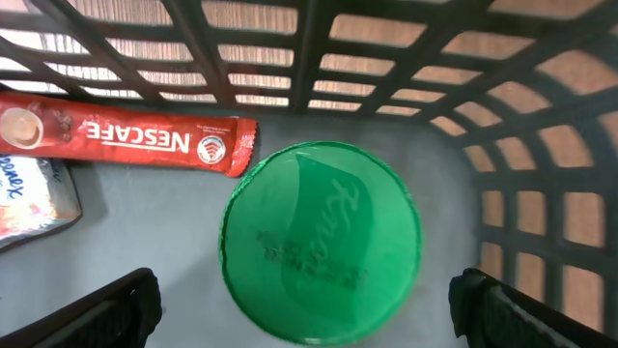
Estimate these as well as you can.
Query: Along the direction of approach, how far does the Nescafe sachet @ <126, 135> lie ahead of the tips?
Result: 7.5 cm.
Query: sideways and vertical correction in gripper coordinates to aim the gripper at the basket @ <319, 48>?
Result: Right: 0.4 cm / up: 6.4 cm.
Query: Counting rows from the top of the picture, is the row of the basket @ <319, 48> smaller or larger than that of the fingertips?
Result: Smaller.
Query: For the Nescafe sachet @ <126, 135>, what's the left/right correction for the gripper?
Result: Left: 8.9 cm.
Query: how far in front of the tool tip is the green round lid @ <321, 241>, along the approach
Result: 0.9 cm.
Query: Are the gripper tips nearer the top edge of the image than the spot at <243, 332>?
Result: Yes.
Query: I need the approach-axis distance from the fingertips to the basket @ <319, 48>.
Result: 4.1 cm.
